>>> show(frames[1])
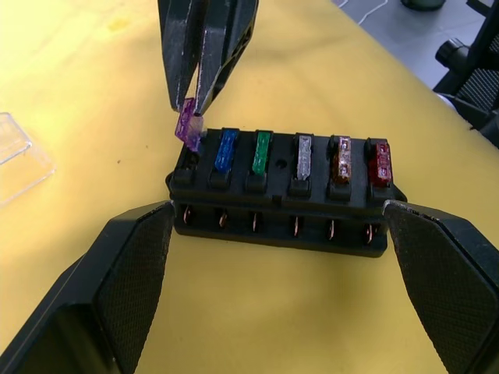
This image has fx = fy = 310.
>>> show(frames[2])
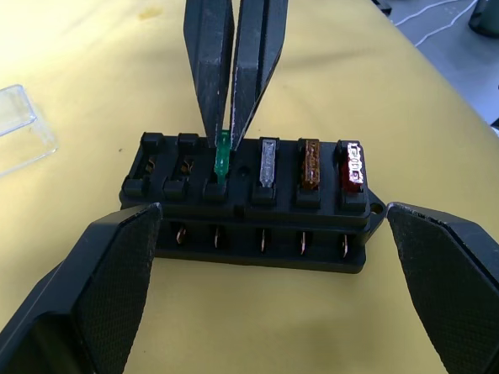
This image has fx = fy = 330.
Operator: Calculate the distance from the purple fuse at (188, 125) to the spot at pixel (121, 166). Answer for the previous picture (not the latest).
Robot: Approx. 6.7 cm
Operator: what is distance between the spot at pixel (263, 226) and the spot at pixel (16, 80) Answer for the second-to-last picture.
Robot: Approx. 21.6 cm
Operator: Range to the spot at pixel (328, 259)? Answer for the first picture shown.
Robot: Approx. 13.3 cm
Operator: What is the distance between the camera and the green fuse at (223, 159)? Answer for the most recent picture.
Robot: Approx. 12.5 cm
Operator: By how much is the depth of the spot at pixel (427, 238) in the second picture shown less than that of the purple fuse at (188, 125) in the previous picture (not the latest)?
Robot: 3.8 cm
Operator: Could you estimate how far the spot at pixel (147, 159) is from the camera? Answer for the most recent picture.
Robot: Approx. 13.8 cm
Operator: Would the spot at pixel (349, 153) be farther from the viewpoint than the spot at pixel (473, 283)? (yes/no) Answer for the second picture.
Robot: Yes
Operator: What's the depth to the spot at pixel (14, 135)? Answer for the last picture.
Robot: Approx. 18.4 cm
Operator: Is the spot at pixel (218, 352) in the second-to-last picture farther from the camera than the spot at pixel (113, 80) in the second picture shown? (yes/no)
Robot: No
